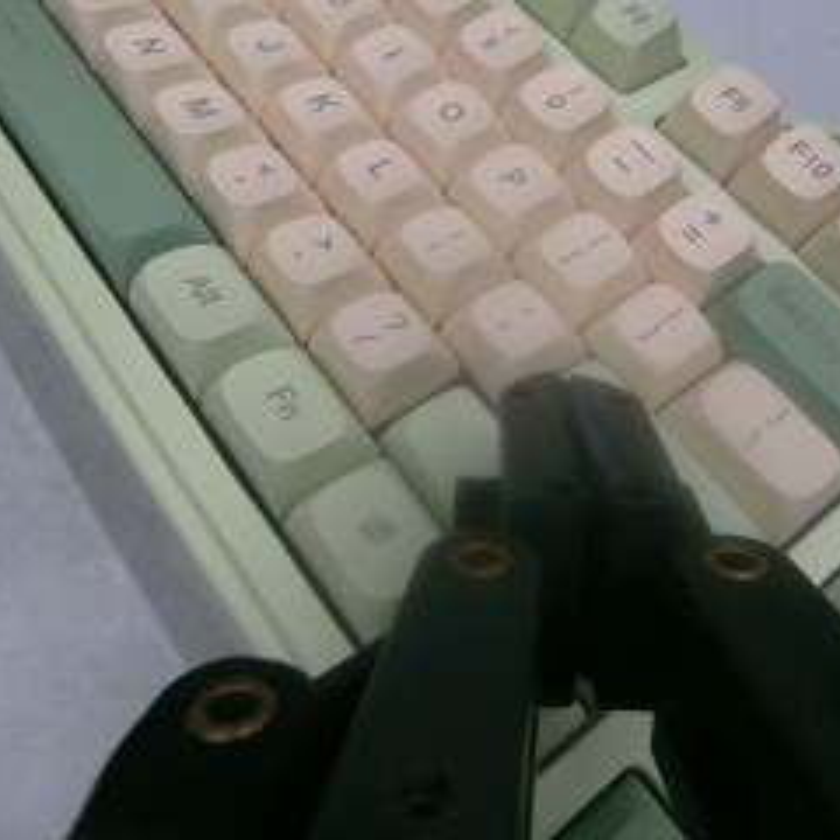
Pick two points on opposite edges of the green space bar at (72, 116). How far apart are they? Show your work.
Actual span ≈ 1.7 cm
Edges: (22, 152), (104, 93)
Apparent span = √((104 − 22)² + (152 − 93)²) = 101 px
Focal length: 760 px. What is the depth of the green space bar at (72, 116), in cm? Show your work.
Depth = focal length × actual span / apparent span = 760 × 1.7 / 101 = 12.8 cm
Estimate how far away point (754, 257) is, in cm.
13.1
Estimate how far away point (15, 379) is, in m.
0.13
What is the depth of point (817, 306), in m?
0.12
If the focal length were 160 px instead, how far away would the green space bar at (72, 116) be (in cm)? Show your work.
Depth = focal length × actual span / apparent span = 160 × 1.7 / 101 = 2.7 cm
